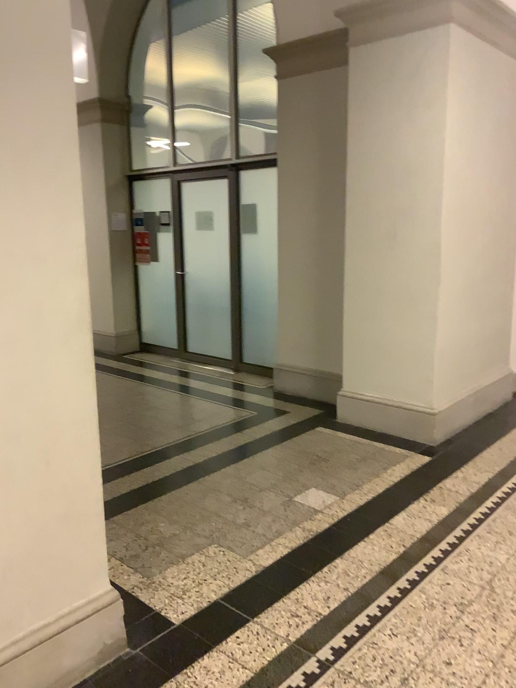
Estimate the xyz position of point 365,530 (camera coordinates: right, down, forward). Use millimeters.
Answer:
(550, 947, 2967)

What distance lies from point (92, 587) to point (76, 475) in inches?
17.2

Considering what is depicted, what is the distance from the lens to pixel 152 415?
15.5 ft

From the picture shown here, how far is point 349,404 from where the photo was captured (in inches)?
179

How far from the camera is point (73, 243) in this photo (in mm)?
1819

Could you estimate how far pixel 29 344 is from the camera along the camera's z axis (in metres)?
1.77

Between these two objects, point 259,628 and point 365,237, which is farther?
point 365,237

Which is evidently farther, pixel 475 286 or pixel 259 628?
pixel 475 286

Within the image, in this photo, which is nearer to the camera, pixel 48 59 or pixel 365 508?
pixel 48 59

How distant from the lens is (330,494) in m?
3.36

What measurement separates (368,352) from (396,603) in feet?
7.52

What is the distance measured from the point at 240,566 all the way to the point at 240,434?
169cm

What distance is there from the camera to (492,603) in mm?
2390

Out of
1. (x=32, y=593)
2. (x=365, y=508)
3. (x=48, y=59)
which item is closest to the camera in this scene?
(x=48, y=59)

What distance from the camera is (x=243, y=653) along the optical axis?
212 cm

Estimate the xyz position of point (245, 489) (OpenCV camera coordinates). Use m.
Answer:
(-0.07, 0.86, 3.44)

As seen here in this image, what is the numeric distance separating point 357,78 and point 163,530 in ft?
10.8

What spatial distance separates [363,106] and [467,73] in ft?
2.34

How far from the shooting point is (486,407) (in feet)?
15.3

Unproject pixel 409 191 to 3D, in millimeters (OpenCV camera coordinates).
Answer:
(1044, -1050, 3982)

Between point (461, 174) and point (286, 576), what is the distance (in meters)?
2.84

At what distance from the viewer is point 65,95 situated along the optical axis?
5.66 ft

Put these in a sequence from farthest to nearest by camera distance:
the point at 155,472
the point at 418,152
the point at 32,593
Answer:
the point at 418,152 → the point at 155,472 → the point at 32,593
